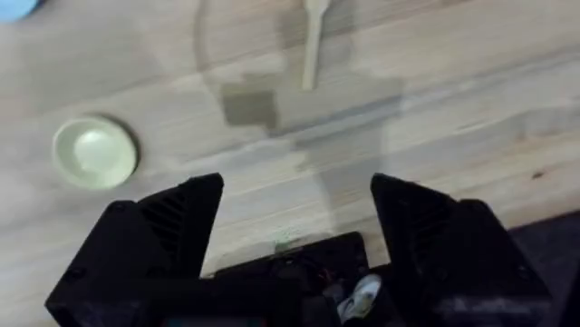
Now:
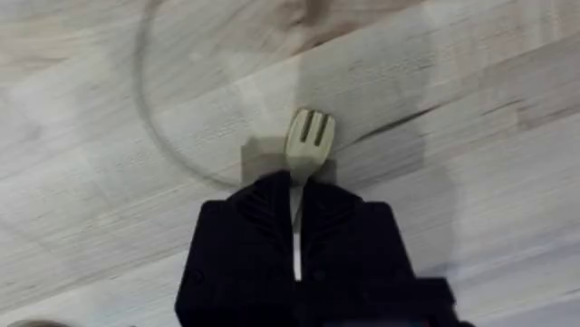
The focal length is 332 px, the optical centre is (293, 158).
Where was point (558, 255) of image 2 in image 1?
[453, 98]
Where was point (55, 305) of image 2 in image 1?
[121, 100]
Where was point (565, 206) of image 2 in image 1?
[459, 62]
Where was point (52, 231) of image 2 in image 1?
[134, 35]
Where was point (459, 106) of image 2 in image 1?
out of view
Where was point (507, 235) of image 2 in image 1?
[426, 79]
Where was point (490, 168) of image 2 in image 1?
[419, 28]
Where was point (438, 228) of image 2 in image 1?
[386, 68]
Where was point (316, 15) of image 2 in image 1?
out of view
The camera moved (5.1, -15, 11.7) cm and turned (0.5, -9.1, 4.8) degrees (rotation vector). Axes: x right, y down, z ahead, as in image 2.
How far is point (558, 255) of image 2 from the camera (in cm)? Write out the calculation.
In image 1: (453, 98)
Lens distortion: small
Without the rotation = (453, 98) rotated by (-0.5, 9.1, -4.8) degrees = (517, 79)
Shift in y = 79 − 255 = -176 px
Pixels from centre = 79 − 158 = -79 px
Depth = (focal length × move down − pixels from centre × move ahead) ÷ shift = (332 × (-15) − (-79) × 11.7) ÷ (-176) = (-4980 − (-924.3)) ÷ (-176) = -4055.7 ÷ (-176) = 23.0 cm
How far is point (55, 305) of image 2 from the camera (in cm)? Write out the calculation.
In image 1: (121, 100)
Lens distortion: small
Without the rotation = (121, 100) rotated by (-0.5, 9.1, -4.8) degrees = (180, 118)
Shift in y = 118 − 305 = -187 px
Pixels from centre = 118 − 158 = -40 px
Depth = (focal length × move down − pixels from centre × move ahead) ÷ shift = (332 × (-15) − (-40) × 11.7) ÷ (-187) = (-4980 − (-468)) ÷ (-187) = -4512 ÷ (-187) = 24.1 cm
